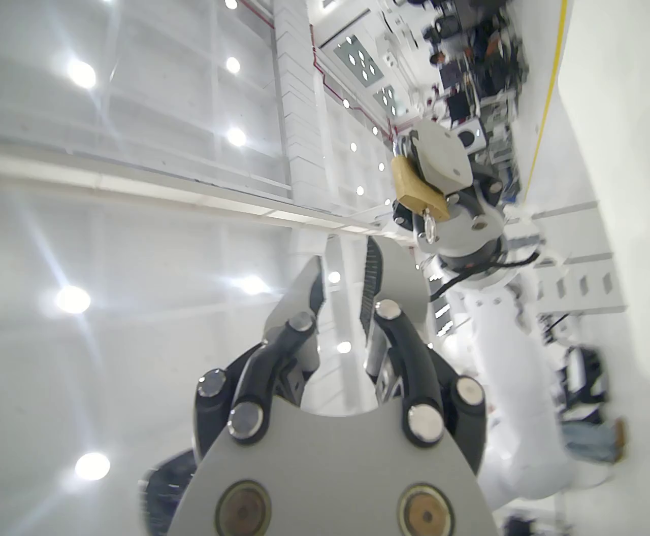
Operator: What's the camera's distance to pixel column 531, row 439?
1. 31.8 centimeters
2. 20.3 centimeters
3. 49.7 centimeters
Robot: 1. 31.8 centimeters
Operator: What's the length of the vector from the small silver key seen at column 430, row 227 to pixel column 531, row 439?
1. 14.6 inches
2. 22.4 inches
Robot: 1. 14.6 inches
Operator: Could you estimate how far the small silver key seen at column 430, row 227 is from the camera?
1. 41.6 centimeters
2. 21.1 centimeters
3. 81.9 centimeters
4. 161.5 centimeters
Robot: 2. 21.1 centimeters
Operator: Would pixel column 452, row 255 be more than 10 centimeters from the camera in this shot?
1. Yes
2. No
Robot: 1. Yes
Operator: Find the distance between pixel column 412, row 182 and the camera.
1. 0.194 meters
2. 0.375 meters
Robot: 1. 0.194 meters
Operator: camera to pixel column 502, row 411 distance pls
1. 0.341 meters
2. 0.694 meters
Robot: 1. 0.341 meters
